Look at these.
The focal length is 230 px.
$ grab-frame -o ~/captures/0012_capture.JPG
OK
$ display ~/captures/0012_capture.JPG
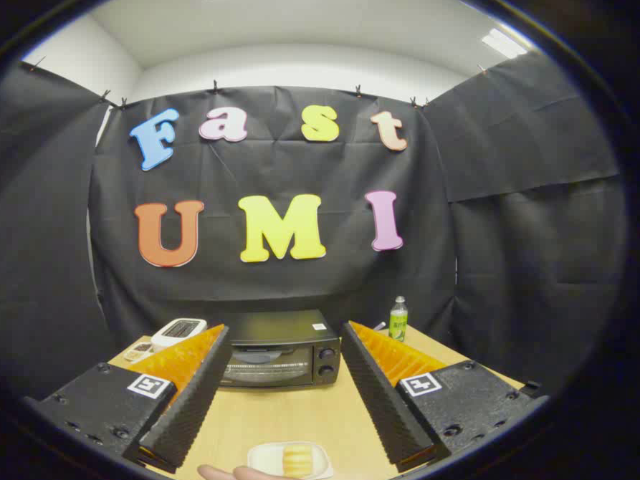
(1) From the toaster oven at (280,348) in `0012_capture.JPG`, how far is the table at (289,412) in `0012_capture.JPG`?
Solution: Somewhere around 19.2 centimeters.
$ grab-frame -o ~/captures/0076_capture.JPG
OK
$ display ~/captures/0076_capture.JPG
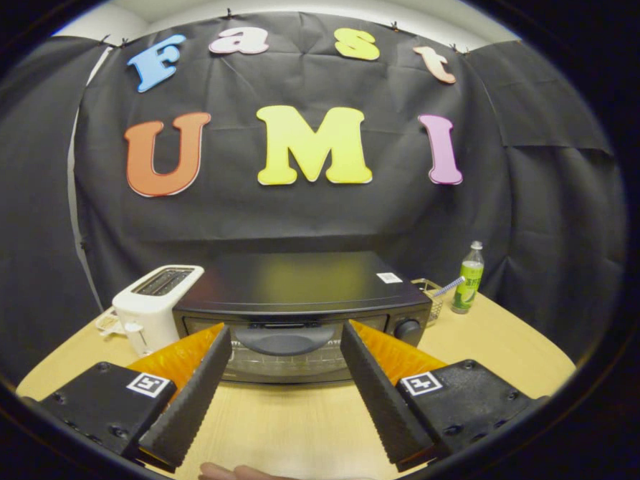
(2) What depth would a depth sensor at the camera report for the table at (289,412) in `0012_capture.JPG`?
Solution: Close to 39.3 centimeters.
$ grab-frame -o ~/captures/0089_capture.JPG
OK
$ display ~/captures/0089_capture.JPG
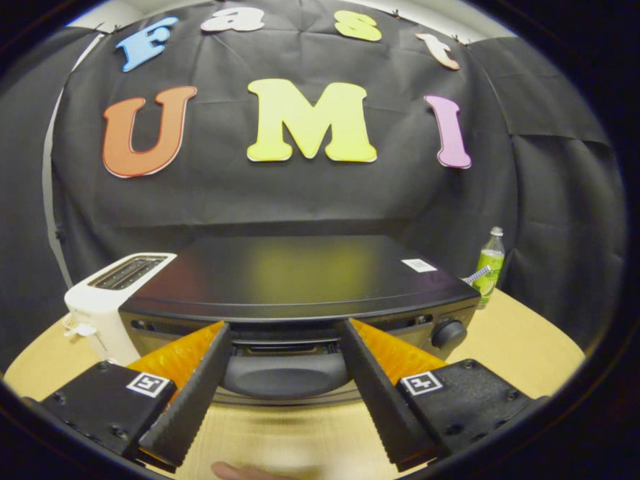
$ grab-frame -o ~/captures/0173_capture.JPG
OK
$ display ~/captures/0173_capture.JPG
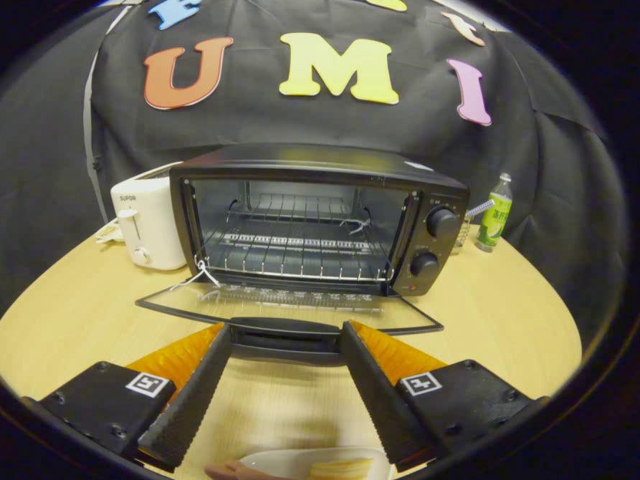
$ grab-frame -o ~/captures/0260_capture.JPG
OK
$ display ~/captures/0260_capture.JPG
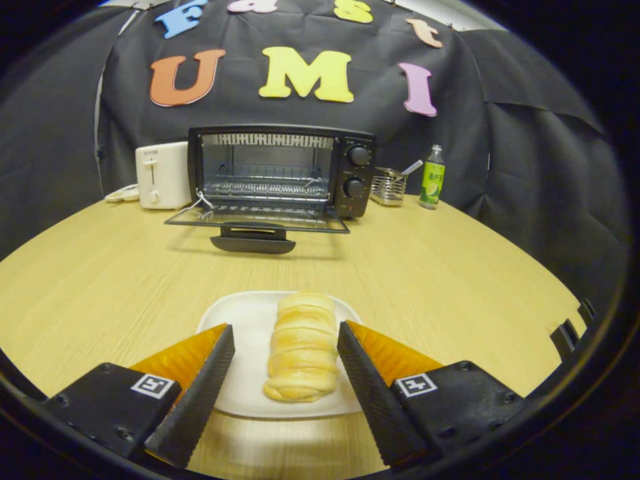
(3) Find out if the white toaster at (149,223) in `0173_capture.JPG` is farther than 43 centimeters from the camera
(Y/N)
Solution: N
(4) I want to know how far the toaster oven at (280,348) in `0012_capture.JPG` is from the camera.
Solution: Roughly 45.2 centimeters from the viewpoint.
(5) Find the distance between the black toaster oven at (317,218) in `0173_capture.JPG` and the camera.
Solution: Roughly 44.3 centimeters from the viewpoint.
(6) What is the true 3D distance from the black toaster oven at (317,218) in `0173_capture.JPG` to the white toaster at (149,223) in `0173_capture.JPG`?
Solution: Roughly 29.2 centimeters.
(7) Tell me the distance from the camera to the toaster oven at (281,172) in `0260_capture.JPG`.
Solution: Around 58.4 centimeters.
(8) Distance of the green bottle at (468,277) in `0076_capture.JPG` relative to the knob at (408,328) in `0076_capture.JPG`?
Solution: Estimated: 34.0 centimeters.
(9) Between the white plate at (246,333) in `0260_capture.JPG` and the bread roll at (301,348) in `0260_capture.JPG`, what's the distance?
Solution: 6.2 centimeters
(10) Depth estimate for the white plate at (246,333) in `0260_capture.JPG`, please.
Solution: I'd say 17.5 centimeters.
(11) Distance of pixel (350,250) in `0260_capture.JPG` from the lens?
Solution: 34.2 centimeters or so.
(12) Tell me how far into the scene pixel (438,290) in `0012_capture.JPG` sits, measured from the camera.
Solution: About 106.0 centimeters from the camera.
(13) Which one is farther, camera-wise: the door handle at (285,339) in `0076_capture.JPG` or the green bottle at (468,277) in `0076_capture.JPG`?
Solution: The more distant is the green bottle.
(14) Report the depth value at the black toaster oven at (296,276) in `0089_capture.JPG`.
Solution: It's 21.8 centimeters away.
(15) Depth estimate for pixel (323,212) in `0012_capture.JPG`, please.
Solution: It's roughly 99.3 centimeters from the lens.
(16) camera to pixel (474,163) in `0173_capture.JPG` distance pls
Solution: Approximately 62.8 centimeters.
